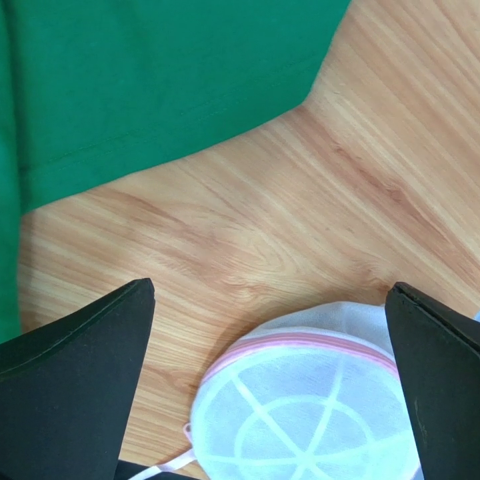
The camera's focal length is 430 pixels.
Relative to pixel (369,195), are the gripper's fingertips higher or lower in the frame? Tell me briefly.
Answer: In the frame, the gripper's fingertips appear lower than pixel (369,195).
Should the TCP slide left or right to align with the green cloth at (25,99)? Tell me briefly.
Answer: Left, as far as I can tell.
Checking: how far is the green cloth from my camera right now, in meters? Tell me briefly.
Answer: About 0.196 metres from the camera.
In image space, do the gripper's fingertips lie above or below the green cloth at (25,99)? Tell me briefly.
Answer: In the shot, the gripper's fingertips are below the green cloth at (25,99).
